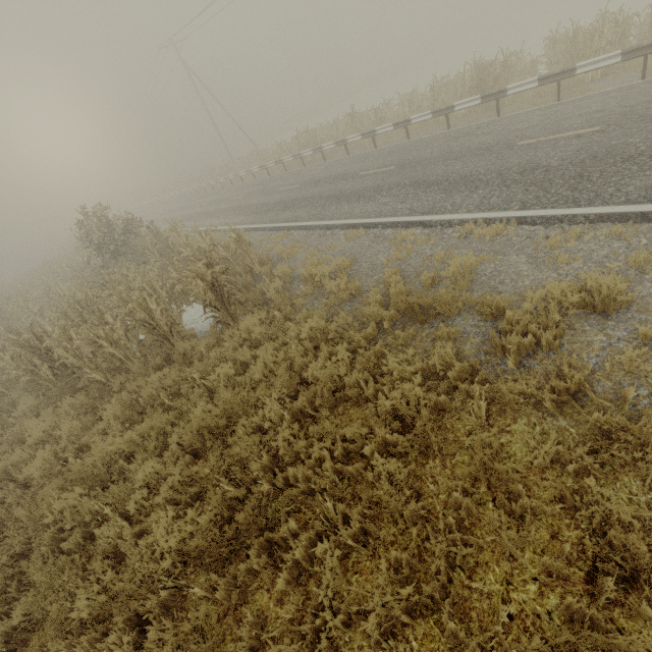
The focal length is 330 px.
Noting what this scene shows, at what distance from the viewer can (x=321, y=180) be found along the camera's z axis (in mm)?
14867

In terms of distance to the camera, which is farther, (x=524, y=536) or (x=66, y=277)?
(x=66, y=277)

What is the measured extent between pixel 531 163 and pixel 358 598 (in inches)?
353

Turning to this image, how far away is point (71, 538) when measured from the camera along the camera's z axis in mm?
4777

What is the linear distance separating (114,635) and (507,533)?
4.09 meters

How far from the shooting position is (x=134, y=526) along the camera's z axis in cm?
432

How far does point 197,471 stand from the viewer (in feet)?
15.1

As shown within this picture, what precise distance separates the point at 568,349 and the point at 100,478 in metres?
7.28

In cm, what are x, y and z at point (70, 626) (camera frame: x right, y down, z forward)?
(-292, 344, 373)

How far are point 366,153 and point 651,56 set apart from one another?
10.0 m

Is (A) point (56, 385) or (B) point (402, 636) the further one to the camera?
(A) point (56, 385)

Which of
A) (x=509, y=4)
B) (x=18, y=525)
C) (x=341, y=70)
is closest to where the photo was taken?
(x=18, y=525)

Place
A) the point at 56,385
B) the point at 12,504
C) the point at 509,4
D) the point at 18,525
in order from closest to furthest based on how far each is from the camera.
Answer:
the point at 18,525
the point at 12,504
the point at 56,385
the point at 509,4

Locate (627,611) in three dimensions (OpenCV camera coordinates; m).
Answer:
(2.16, 2.05, 2.34)

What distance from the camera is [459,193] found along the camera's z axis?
316 inches

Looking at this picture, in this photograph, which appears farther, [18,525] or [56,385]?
[56,385]

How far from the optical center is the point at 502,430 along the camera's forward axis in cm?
371

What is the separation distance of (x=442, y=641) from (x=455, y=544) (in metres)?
0.70

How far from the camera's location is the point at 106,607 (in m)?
3.51

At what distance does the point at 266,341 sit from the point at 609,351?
5558 millimetres

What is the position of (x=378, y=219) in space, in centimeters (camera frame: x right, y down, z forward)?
(145, -294, 899)

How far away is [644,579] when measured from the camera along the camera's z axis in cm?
237
